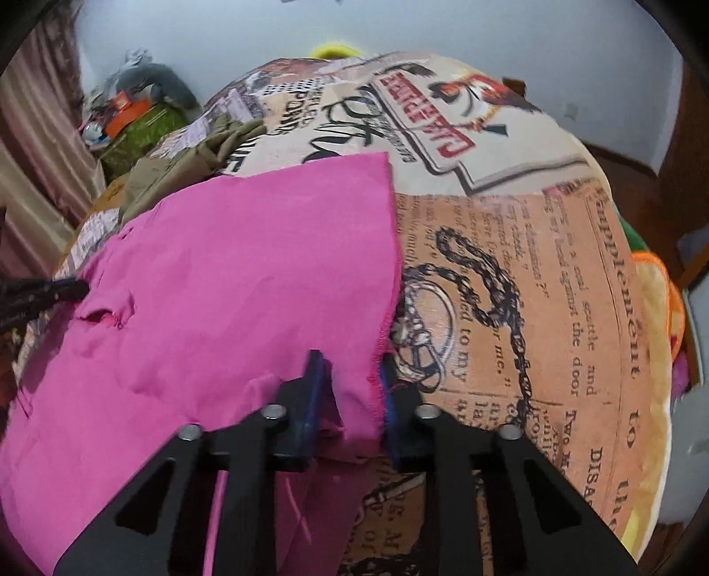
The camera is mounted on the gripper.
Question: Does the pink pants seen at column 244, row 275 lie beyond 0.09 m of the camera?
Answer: Yes.

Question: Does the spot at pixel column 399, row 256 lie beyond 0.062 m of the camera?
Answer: Yes.

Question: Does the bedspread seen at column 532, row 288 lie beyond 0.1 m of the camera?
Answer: Yes.

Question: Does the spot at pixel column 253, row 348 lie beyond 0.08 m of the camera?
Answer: Yes.

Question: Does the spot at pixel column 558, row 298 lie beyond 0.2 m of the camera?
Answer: No.

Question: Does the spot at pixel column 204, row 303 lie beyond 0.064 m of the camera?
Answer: Yes.

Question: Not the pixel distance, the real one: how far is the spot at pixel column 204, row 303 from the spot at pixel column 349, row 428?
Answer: 0.111 m.

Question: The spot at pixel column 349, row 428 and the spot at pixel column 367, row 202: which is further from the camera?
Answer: The spot at pixel column 367, row 202.

